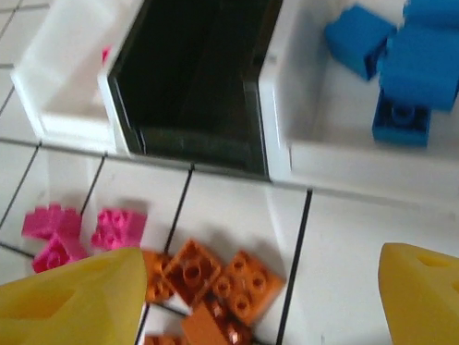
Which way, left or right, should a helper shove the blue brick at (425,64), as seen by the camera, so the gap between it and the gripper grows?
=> right
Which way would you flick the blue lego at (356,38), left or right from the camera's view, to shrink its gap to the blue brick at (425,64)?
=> right
